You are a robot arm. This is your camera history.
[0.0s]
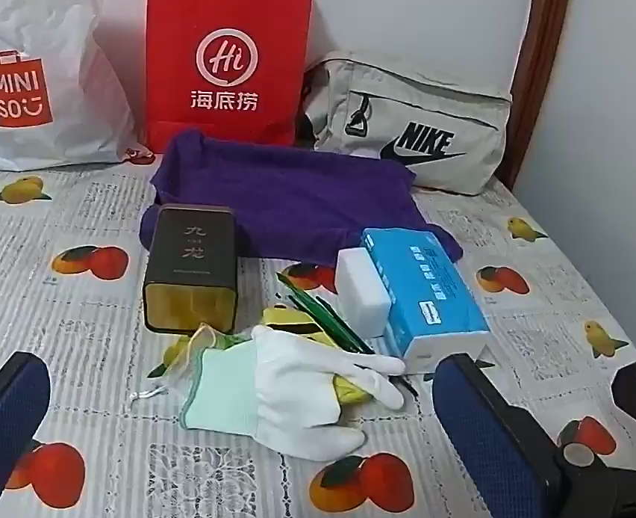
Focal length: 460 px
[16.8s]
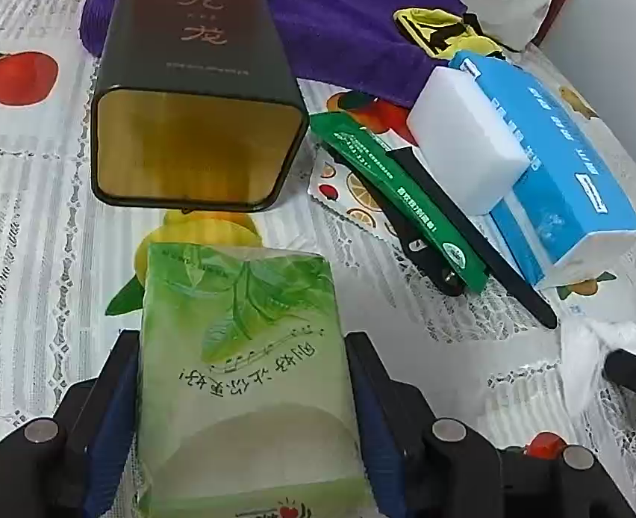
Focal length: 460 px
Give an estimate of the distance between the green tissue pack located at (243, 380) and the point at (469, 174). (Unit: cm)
19.6

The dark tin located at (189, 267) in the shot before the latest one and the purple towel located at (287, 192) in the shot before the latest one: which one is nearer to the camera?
dark tin

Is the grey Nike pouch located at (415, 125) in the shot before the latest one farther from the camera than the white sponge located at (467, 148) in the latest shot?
Yes.

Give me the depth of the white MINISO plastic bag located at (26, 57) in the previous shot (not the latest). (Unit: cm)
42.3

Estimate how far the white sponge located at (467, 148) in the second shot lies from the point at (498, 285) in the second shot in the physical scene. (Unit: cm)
7.7

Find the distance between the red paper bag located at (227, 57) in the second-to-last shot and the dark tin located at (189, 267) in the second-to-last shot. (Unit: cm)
35.0

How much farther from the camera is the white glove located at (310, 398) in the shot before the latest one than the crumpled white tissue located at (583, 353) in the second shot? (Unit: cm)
8.5

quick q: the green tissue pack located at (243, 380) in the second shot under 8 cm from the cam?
No.

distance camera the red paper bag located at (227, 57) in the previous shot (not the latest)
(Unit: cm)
58.2

